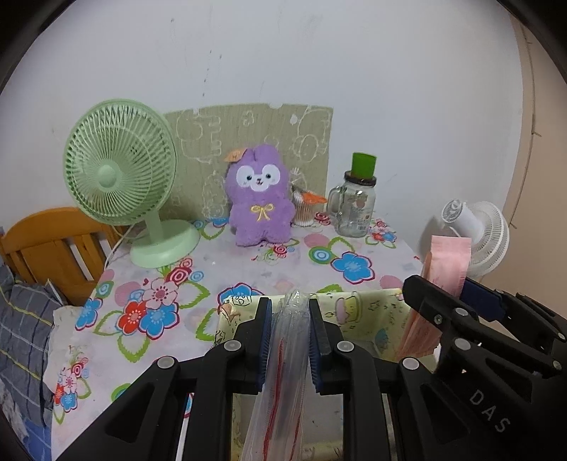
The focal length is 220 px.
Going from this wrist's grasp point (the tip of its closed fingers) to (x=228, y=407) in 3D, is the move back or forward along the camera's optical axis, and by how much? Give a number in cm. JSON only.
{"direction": "back", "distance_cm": 8.2}

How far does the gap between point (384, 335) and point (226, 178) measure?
403 millimetres

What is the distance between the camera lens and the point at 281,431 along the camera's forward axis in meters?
0.074

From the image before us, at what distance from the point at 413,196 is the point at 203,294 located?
2.174 feet

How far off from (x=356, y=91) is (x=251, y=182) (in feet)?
1.135

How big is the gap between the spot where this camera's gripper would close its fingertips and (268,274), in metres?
0.248

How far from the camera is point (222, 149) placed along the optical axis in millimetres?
448

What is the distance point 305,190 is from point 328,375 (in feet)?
1.526

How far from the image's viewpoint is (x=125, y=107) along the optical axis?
0.187 meters

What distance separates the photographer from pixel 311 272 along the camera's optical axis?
0.383 meters

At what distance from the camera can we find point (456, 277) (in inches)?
4.05

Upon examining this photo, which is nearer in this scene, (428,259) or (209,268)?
(428,259)

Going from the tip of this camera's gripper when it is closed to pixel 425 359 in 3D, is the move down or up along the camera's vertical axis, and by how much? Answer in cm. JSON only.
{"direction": "down", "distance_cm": 6.7}

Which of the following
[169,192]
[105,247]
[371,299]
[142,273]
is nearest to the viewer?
[371,299]

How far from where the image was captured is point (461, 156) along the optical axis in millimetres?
544

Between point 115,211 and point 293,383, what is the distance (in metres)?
0.347

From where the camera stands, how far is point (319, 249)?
0.439 metres

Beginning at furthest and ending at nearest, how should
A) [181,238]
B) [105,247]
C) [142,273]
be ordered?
[105,247], [181,238], [142,273]

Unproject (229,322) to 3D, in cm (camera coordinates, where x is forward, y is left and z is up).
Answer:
(19.2, 5.3, -7.0)

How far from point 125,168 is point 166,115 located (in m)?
0.237

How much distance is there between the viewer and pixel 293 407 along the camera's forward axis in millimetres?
78

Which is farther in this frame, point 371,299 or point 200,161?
point 200,161

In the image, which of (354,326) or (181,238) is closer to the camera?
(354,326)

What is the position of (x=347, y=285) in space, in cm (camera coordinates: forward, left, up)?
(35.4, -10.3, -6.4)

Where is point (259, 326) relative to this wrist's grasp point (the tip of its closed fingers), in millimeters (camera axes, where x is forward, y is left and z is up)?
(-41, 11, 1)

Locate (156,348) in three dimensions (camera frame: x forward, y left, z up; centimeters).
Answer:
(23.7, 17.7, -13.8)

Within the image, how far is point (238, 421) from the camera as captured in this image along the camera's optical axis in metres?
0.150
